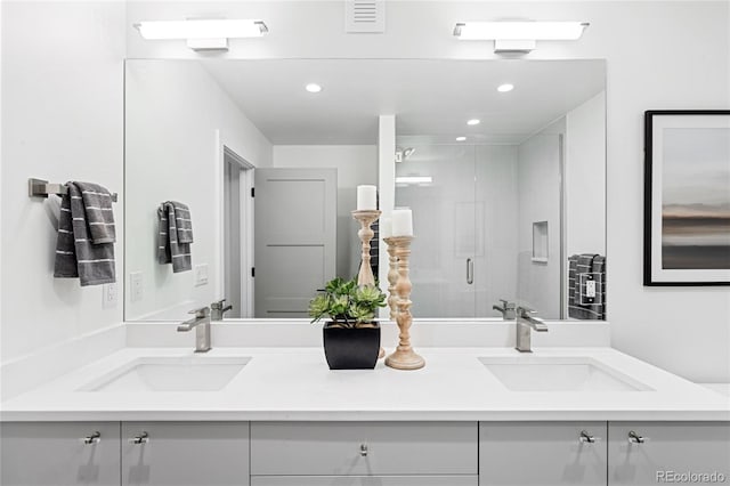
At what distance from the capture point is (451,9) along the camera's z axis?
5.70ft

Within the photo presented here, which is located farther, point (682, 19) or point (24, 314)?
point (682, 19)

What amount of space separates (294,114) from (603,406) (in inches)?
59.3

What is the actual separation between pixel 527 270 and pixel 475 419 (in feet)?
2.76

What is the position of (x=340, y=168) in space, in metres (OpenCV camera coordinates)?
(-0.10, -0.31, 1.74)

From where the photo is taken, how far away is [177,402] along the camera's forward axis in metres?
1.13

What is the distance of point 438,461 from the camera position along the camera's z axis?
1.12 metres

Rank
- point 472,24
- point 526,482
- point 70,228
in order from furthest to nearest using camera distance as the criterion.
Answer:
point 472,24
point 70,228
point 526,482

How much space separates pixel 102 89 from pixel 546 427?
1.91m

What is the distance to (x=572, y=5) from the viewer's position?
174cm

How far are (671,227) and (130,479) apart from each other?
2118mm

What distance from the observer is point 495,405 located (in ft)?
3.66

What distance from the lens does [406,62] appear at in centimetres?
174

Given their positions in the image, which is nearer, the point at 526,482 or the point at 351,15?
the point at 526,482

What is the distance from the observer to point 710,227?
1.72 meters

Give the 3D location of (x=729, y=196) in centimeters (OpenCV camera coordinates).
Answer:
(152, -19, 172)

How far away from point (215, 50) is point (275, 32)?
268 millimetres

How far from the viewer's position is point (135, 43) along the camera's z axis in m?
1.75

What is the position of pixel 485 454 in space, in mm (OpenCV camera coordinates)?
(325, 571, 1117)

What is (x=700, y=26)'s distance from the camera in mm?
1729

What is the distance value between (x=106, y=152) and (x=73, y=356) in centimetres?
77

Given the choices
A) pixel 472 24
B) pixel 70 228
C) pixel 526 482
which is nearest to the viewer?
pixel 526 482
